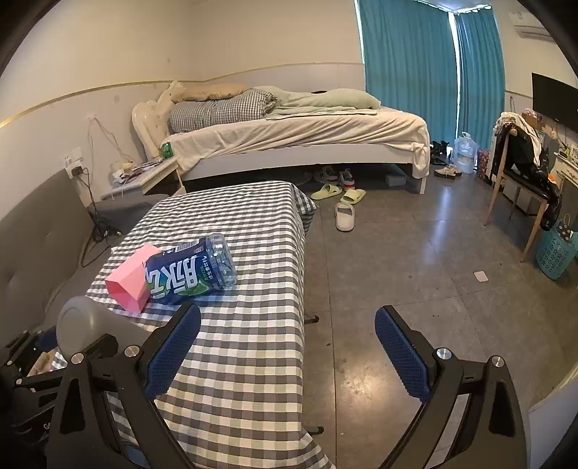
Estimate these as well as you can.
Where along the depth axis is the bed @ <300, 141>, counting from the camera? roughly 133.8 centimeters
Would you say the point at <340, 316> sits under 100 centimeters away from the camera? yes
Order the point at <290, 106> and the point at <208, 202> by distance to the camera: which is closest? the point at <208, 202>
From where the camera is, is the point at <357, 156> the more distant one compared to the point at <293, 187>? yes
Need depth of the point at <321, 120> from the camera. roughly 126.3 centimeters
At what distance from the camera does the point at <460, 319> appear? roughly 66.1 centimeters
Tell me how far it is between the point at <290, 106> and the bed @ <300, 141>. roughly 62.2 centimeters
